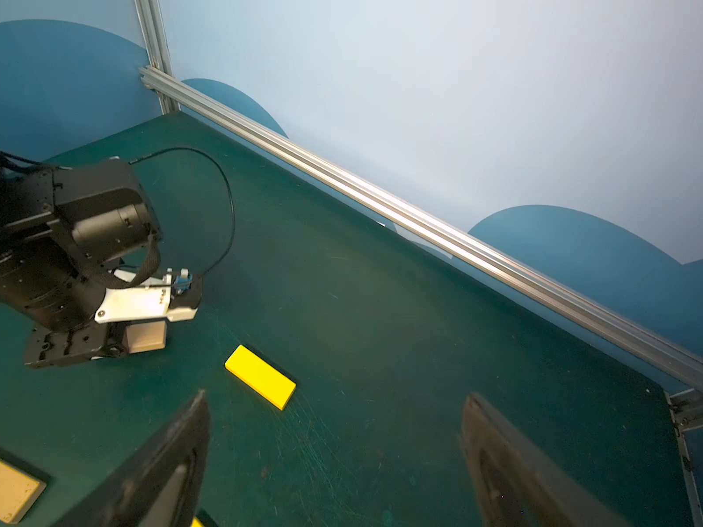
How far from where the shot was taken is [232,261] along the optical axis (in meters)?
0.500

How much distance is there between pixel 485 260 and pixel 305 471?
1.300 ft

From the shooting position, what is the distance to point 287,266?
0.518m

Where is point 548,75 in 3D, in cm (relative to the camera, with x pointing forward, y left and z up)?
(37.1, -23.8, 21.3)

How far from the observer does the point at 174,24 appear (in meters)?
0.610

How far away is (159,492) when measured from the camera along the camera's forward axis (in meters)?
0.068

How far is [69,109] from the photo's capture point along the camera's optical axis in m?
0.538

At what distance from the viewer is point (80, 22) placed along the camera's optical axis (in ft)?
1.633

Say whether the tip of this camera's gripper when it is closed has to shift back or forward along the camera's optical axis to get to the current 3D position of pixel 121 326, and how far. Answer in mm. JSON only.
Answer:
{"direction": "forward", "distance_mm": 197}

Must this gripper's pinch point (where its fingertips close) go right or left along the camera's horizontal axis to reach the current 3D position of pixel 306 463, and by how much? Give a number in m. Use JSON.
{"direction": "left", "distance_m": 0.048}

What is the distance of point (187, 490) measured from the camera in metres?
0.082

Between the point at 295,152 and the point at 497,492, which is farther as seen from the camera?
the point at 295,152

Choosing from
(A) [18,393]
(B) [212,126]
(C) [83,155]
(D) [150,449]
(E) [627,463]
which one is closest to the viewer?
(D) [150,449]

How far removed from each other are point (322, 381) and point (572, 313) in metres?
0.394

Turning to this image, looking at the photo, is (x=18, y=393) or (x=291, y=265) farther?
(x=291, y=265)

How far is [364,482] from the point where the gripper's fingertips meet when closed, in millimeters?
317

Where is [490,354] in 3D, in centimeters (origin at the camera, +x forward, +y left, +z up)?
(49.9, -22.2, -13.5)

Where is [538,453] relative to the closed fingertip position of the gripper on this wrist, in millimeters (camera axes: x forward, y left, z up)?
(-22, -50, 6)

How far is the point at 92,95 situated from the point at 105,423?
60.5 centimetres

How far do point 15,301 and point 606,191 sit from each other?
641 millimetres

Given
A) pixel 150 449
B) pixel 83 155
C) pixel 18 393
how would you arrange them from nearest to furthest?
pixel 150 449 < pixel 18 393 < pixel 83 155

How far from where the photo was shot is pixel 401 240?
624 mm

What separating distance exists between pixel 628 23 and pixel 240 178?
2.054 feet

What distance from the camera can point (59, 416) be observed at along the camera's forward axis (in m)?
0.317

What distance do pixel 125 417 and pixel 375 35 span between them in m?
0.586

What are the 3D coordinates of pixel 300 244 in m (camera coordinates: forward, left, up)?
(0.556, 0.099, 0.034)

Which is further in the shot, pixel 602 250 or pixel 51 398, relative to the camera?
pixel 602 250
